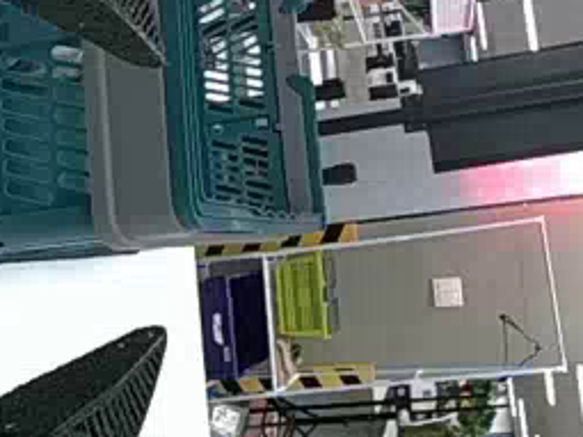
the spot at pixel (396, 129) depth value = 2258 mm.
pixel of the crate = (131, 152)
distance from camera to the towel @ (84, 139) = Not visible.
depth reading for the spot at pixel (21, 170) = 330 mm.
